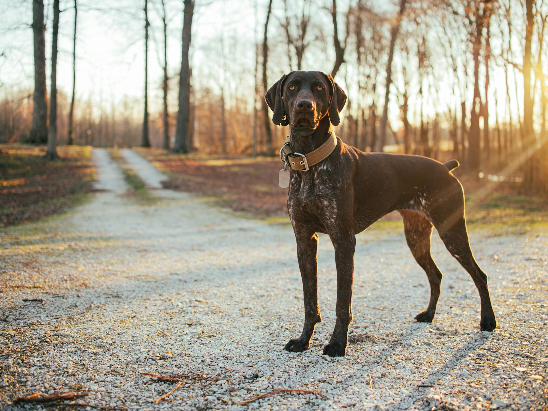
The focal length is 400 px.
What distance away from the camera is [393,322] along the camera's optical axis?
4092mm

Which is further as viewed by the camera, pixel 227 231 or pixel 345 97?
pixel 227 231

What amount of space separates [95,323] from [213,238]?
4763 millimetres

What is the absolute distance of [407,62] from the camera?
113 feet

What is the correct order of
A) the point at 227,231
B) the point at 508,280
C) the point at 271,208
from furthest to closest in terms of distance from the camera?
1. the point at 271,208
2. the point at 227,231
3. the point at 508,280

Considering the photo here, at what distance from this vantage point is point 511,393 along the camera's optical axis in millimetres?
2701

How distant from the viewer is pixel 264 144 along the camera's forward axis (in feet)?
140

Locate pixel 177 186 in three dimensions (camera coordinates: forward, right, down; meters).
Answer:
(15.84, -3.86, -0.75)

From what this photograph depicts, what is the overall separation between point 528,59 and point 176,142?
19453 millimetres

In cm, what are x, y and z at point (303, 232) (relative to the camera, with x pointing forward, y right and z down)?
(344, 25, 23)

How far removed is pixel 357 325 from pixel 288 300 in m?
1.01

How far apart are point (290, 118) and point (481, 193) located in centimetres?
1606

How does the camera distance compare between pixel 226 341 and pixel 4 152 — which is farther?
pixel 4 152

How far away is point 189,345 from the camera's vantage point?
345 centimetres

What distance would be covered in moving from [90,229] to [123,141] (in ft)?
212

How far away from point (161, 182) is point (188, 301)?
41.3 feet

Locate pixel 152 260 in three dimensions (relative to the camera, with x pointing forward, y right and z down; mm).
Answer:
(6586, -2004, 905)

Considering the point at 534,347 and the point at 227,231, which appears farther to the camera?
the point at 227,231

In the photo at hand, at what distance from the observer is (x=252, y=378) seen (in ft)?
9.65

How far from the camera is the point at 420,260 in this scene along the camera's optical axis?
4316 mm

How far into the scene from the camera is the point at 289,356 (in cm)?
330

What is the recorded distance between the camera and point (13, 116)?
1393 cm

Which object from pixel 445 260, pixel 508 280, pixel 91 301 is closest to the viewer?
pixel 91 301
